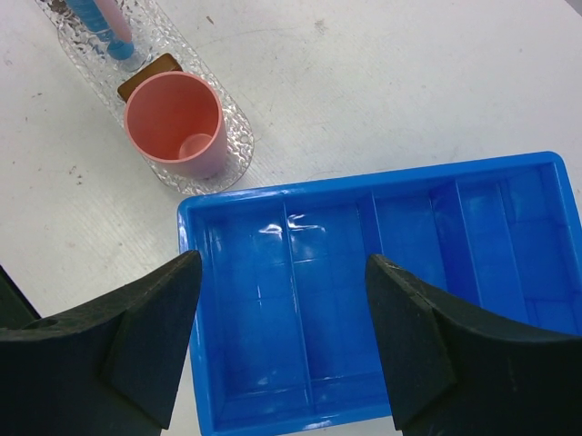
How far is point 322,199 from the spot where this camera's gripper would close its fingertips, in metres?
0.196

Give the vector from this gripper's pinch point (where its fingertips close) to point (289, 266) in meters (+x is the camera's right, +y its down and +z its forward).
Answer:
(0.003, 0.034, 0.228)

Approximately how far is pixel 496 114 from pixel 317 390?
364mm

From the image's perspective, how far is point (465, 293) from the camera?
34.8cm

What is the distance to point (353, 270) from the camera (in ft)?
1.247

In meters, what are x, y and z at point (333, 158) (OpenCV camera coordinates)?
(0.049, -0.065, 0.400)

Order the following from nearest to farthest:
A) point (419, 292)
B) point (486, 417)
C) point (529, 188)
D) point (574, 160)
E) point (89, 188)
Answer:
point (486, 417), point (419, 292), point (529, 188), point (89, 188), point (574, 160)

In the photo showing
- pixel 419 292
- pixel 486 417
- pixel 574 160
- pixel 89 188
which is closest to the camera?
pixel 486 417

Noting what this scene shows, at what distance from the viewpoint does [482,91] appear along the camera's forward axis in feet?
1.371

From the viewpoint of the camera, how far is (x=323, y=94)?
1.344 ft

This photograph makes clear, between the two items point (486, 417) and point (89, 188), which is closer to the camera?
point (486, 417)

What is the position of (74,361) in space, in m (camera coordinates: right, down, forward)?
(-0.037, 0.025, 0.061)

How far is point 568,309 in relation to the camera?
325mm

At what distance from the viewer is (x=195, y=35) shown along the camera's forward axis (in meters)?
0.414

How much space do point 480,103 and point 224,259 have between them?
1.131 ft

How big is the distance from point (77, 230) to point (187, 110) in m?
0.178

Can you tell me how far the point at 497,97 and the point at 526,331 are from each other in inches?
17.01

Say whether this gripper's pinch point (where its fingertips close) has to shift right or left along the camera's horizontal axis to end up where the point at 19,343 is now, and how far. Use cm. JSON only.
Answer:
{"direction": "left", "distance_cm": 3.4}

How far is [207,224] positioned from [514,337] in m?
0.331

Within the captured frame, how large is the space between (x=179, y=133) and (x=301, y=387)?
0.940ft

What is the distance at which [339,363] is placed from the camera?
1.200 ft

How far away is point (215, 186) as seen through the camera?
389mm

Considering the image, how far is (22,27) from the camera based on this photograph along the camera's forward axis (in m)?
0.408

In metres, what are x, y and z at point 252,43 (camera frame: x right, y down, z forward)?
(-0.043, -0.203, 0.415)

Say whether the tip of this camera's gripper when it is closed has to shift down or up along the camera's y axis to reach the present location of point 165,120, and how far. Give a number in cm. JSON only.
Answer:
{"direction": "up", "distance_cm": 11.0}

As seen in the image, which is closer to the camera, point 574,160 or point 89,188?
point 89,188

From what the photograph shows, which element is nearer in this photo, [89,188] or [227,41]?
[89,188]
